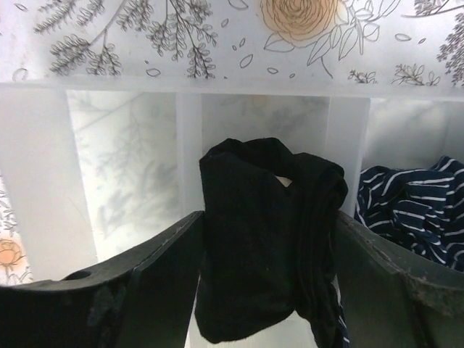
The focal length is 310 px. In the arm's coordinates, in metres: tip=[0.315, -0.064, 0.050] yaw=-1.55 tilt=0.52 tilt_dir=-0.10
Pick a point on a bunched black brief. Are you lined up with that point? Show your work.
Bunched black brief: pixel (248, 181)
Where the gripper would land: (266, 216)
Gap right in the picture ≈ -0.009 m
Gap up in the picture ≈ 0.020 m
Picture right, in the arm's axes = (cos(yaw), sin(yaw)) = (cos(-1.55), sin(-1.55)) = (0.021, -1.000)
Picture up, in the arm's axes = (-sin(yaw), cos(yaw)) = (1.000, 0.021)
Move = gap right * picture right + gap up * picture up = -0.009 * (0.021, -1.000) + 0.020 * (1.000, 0.021) = (0.020, 0.009) m
New position = tip + move = (0.315, -0.064) + (0.020, 0.009) = (0.335, -0.055) m
Length of the move = sqrt(0.020^2 + 0.009^2) = 0.022 m
Lined up (within 0.02 m)? 0.022 >= 0.02, so no
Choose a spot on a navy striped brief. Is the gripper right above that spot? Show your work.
Navy striped brief: pixel (440, 210)
Where the gripper would land: (266, 216)
Gap right in the picture ≈ 0.079 m
Gap up in the picture ≈ 0.004 m
Picture right, in the arm's axes = (cos(yaw), sin(yaw)) = (cos(-1.55), sin(-1.55)) = (0.021, -1.000)
Picture up, in the arm's axes = (-sin(yaw), cos(yaw)) = (1.000, 0.021)
Move = gap right * picture right + gap up * picture up = 0.079 * (0.021, -1.000) + 0.004 * (1.000, 0.021) = (0.006, -0.079) m
New position = tip + move = (0.315, -0.064) + (0.006, -0.079) = (0.321, -0.143) m
Length of the move = sqrt(0.006^2 + (-0.079)^2) = 0.079 m
Lined up (within 0.02 m)? 0.079 >= 0.02, so no
